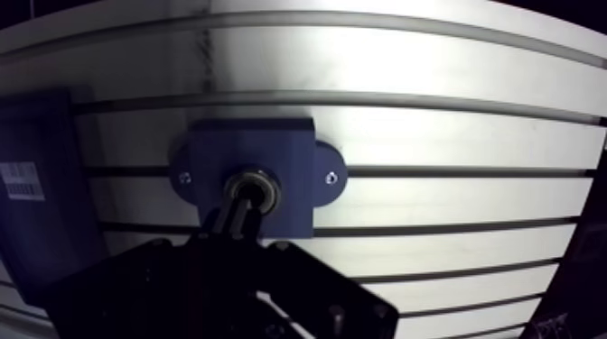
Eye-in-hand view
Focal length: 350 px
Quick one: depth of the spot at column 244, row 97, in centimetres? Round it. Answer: About 21 centimetres
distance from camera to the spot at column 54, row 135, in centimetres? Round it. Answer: About 21 centimetres
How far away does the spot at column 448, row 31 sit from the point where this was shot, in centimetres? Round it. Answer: About 19 centimetres
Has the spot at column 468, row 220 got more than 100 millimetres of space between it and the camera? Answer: Yes
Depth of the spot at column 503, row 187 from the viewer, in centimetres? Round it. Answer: About 24 centimetres
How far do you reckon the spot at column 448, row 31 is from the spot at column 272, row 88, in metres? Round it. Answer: About 0.12 metres
